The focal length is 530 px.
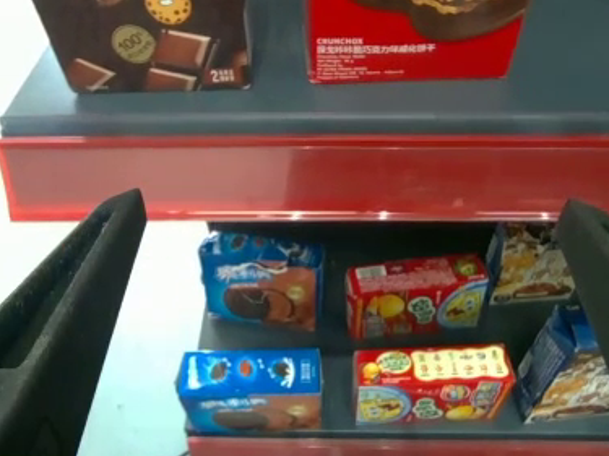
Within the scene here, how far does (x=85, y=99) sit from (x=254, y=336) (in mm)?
411

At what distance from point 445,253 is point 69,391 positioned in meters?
0.572

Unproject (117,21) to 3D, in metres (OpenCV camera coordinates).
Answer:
(-0.080, -0.089, 0.230)

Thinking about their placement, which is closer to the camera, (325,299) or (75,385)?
(75,385)

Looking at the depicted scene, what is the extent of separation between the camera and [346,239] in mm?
643

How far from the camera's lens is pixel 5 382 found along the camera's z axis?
7.6 cm

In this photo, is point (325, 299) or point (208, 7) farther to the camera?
point (325, 299)

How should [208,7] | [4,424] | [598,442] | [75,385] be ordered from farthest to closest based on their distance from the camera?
[598,442] > [208,7] > [75,385] > [4,424]

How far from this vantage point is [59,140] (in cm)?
24.2

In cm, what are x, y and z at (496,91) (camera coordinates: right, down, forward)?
(8.9, -6.3, 24.7)

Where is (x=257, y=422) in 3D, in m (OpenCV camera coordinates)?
(-0.046, 0.193, 0.518)

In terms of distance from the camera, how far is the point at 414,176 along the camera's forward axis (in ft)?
0.790

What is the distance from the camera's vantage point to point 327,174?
24.2 cm

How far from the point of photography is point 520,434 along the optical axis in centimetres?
51.4

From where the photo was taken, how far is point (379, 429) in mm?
522

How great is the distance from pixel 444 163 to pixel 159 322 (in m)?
1.199

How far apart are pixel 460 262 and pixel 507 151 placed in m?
0.357

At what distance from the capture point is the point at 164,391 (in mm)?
1214

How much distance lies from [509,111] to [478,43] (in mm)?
34

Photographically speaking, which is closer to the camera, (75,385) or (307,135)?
(75,385)

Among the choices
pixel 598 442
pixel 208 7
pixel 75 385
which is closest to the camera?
pixel 75 385

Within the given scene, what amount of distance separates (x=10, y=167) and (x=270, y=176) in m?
0.122

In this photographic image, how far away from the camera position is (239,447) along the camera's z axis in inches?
21.03
